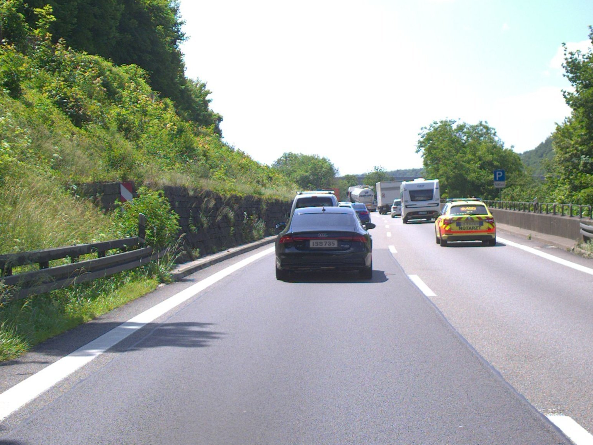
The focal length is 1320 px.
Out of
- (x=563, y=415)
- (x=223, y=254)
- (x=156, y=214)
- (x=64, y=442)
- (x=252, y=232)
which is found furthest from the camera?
(x=252, y=232)

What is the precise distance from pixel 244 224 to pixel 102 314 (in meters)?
25.8

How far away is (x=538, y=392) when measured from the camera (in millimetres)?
10622

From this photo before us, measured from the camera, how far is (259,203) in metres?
51.9

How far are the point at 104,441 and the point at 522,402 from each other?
342 centimetres

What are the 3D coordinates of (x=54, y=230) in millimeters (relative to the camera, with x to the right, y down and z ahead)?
(-3823, 126, 20849)

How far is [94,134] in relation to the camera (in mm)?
34676

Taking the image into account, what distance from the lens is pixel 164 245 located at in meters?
25.7

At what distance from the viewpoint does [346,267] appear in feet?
79.9

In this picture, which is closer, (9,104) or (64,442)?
(64,442)

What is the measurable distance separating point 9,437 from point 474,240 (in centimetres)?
3421

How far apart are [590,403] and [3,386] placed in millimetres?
4716

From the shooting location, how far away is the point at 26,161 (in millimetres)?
25271

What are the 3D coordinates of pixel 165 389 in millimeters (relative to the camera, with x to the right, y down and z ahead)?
(-1066, 1352, 10760)

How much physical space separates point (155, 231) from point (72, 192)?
2.48 metres

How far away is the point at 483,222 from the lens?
1640 inches

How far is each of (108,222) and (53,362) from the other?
13.1 meters

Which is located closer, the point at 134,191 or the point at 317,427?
the point at 317,427

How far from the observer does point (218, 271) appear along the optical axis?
28521 millimetres

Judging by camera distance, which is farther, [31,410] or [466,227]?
[466,227]

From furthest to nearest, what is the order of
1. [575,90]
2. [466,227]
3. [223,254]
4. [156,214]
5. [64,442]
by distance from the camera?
[575,90], [466,227], [223,254], [156,214], [64,442]

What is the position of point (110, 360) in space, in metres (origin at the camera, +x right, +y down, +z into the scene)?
(-1.78, 1.31, 12.64)

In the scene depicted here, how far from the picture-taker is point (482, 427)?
9005mm
